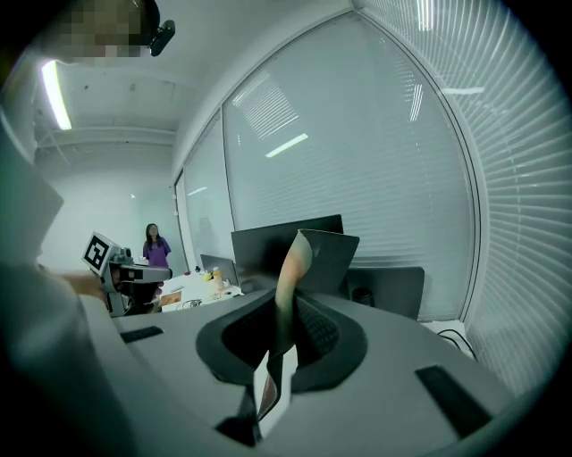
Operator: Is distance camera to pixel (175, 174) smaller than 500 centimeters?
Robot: yes
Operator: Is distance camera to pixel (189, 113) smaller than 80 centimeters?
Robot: no
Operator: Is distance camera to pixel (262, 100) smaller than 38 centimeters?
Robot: no
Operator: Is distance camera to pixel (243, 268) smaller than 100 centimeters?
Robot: yes
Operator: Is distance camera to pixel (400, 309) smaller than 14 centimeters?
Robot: no
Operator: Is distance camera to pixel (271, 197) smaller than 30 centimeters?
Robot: no
